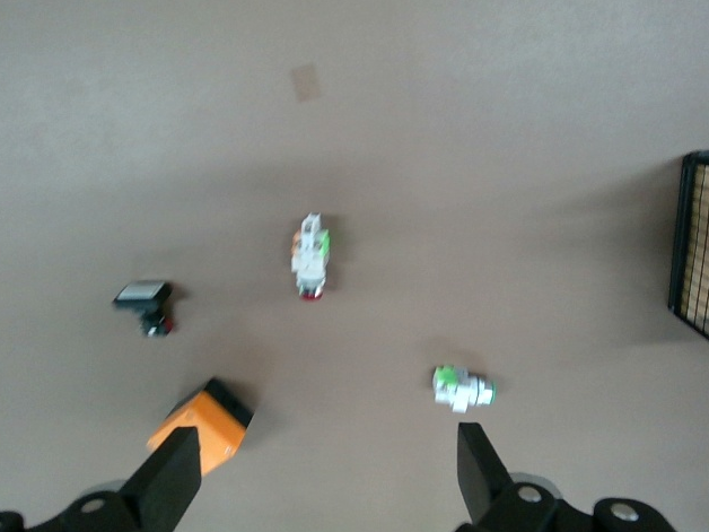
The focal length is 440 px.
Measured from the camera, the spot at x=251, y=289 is 479 millimeters away.
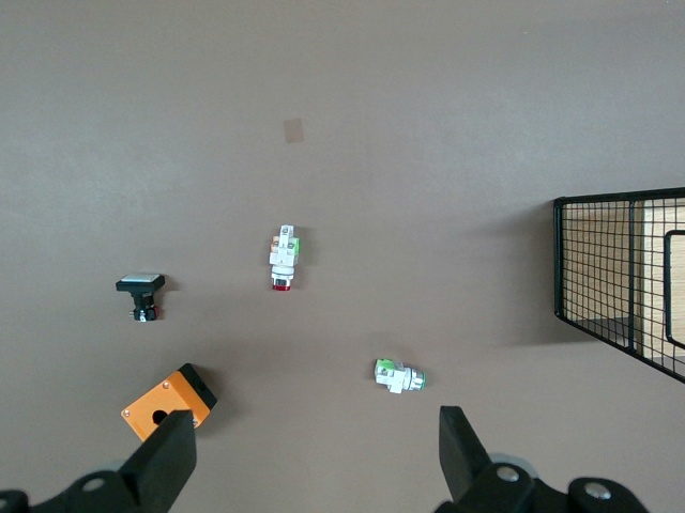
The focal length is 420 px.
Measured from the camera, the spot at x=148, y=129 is 538 millimeters away.
